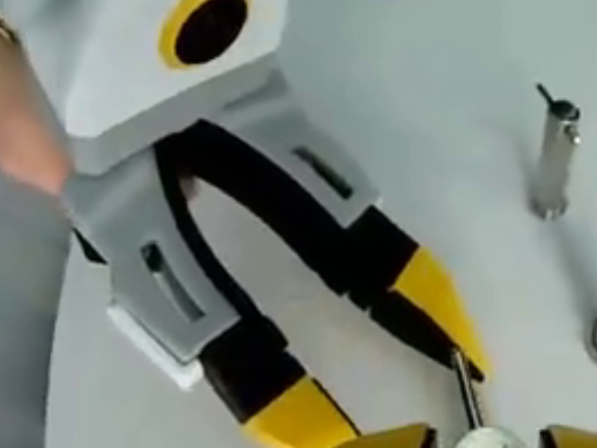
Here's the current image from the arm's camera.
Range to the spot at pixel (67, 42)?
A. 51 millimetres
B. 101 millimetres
B. 101 millimetres

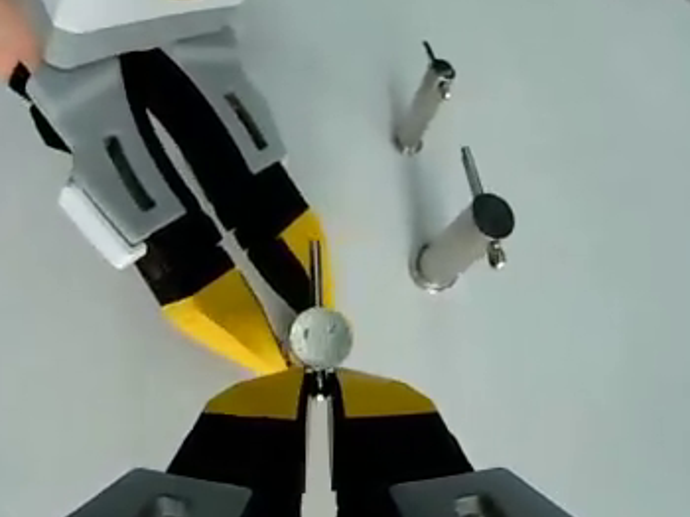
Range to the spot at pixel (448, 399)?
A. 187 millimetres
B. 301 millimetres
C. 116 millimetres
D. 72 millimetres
A. 187 millimetres

